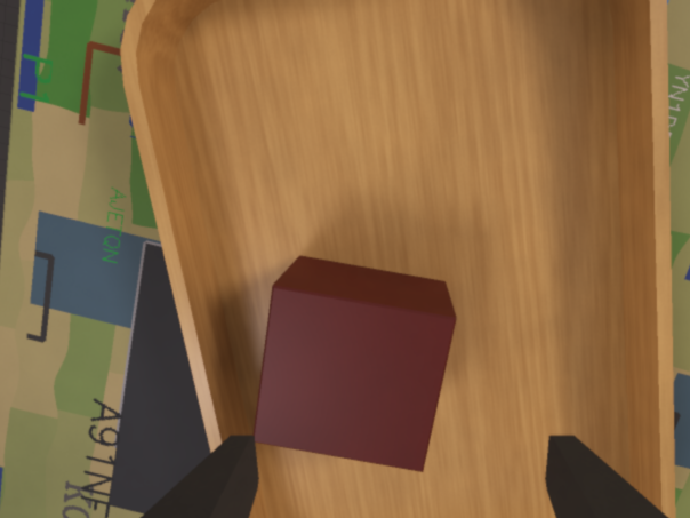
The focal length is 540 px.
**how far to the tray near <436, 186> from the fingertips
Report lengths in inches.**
about 5.4 in

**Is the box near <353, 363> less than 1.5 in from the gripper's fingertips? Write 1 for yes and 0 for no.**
0

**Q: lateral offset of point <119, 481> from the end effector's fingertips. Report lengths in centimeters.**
14.1 cm to the left

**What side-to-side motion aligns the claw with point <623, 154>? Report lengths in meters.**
0.090 m to the right

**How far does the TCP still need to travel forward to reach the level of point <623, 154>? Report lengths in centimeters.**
about 12.6 cm

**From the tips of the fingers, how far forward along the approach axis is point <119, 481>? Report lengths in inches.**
about 4.9 in

